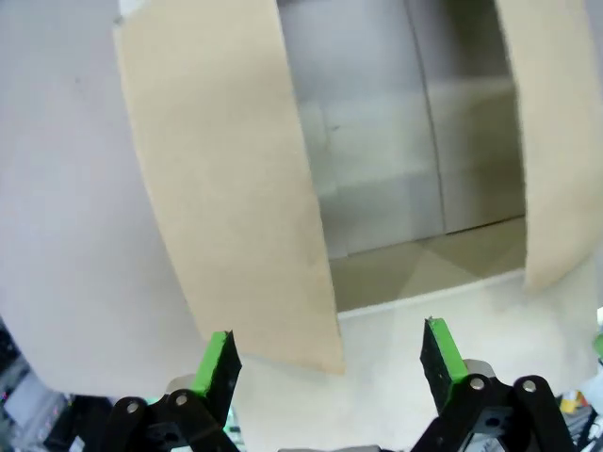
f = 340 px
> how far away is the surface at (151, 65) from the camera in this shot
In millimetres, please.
174 millimetres.
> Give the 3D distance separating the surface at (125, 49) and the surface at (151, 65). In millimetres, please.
32 millimetres.
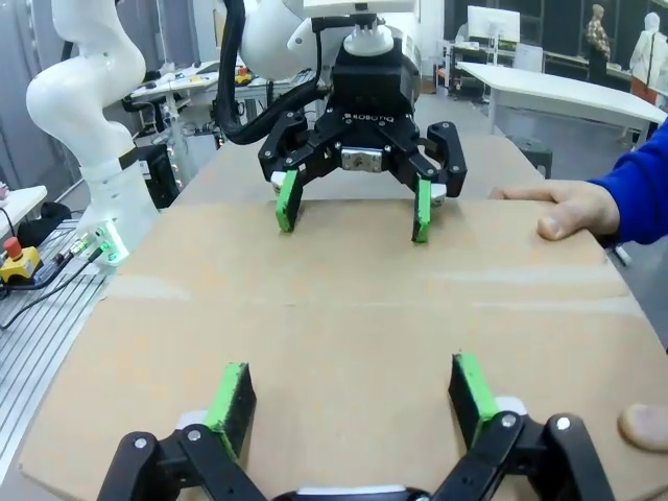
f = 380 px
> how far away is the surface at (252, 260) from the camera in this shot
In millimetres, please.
238 millimetres.
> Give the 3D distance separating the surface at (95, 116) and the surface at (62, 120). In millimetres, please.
60 millimetres.
